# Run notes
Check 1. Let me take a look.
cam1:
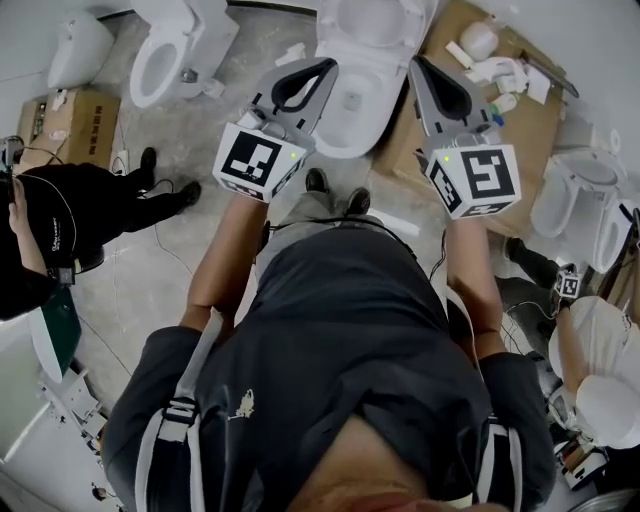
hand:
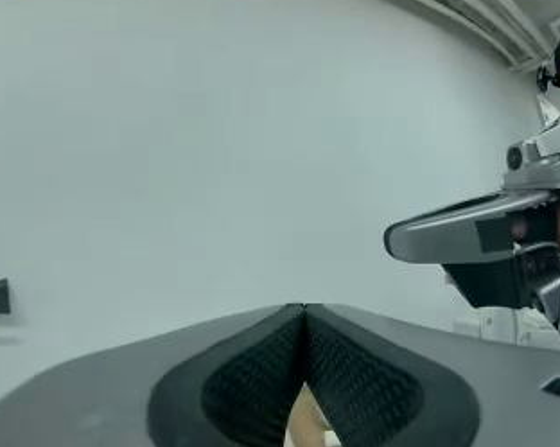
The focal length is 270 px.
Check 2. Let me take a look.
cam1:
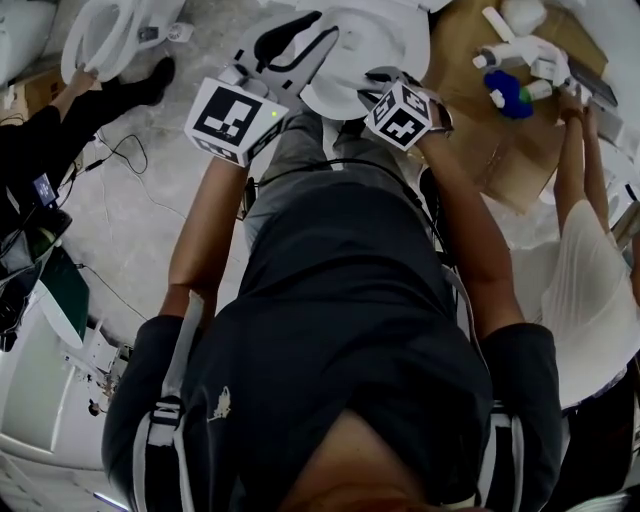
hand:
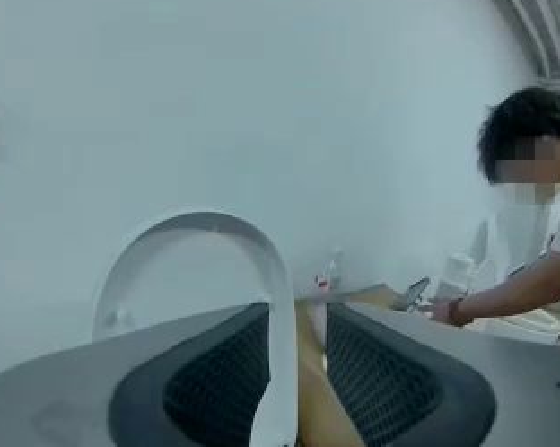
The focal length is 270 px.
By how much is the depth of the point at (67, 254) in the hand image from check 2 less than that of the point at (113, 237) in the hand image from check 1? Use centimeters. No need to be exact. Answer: 16
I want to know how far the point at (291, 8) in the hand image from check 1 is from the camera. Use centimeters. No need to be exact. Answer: 94
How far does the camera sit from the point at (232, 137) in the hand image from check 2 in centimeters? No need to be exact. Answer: 64
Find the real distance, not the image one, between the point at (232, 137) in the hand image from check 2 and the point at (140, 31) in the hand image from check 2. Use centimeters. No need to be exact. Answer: 33
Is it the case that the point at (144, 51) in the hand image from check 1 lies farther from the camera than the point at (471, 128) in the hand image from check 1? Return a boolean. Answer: false
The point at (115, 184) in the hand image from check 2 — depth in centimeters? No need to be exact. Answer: 54
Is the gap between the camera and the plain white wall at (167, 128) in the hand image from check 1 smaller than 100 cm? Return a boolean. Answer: true
